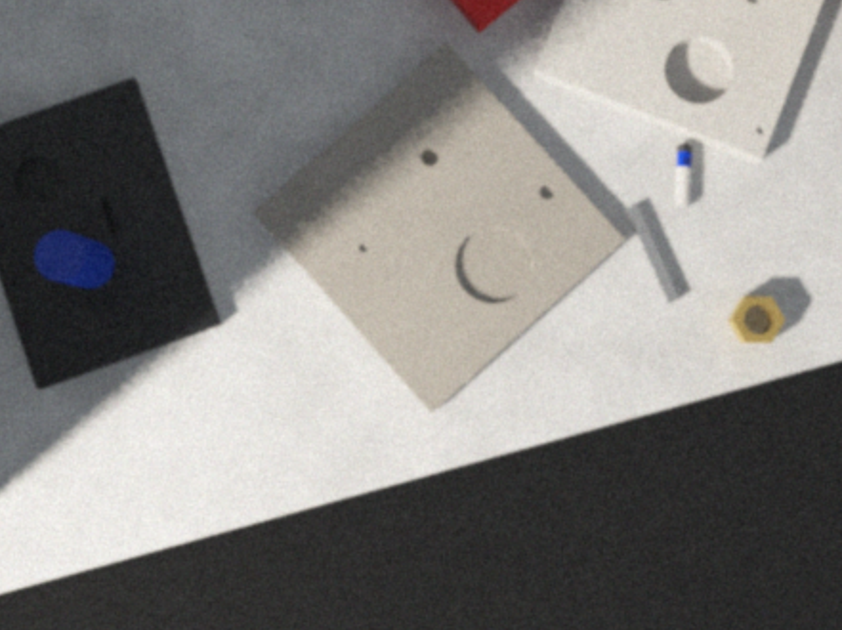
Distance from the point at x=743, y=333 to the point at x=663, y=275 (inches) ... 2.7 inches
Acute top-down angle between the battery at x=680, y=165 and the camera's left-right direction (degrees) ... 87 degrees
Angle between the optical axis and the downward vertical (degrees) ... 4 degrees
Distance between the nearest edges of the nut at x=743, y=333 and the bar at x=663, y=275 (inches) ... 1.5 inches
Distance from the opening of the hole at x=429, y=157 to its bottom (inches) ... 0.4 inches
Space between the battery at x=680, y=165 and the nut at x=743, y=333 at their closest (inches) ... 2.9 inches
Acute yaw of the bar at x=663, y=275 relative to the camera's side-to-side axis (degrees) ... 67 degrees
